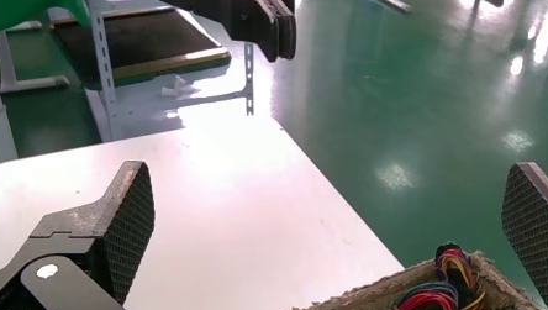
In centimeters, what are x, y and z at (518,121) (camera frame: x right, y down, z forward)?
(101.8, -13.9, 219.3)

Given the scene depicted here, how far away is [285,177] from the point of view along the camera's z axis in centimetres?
92.0

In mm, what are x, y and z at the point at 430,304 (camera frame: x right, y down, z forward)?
(123, 118, 422)

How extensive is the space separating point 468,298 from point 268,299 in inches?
13.27

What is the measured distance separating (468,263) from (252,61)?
50.48 inches

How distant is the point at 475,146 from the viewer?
203.3 centimetres

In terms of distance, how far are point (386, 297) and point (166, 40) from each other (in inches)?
59.29

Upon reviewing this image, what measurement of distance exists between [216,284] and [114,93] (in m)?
0.935

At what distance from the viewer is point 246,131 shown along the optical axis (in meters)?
1.041

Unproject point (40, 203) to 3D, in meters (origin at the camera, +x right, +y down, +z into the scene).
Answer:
(-0.375, 0.077, 0.877)

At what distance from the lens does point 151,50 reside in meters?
1.719

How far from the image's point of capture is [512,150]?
202.4 cm

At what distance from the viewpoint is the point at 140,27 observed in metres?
1.872

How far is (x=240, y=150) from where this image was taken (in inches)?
38.92

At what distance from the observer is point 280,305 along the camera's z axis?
69.5 centimetres

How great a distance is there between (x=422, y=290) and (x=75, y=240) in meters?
0.358

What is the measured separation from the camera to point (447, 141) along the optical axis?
2.064m
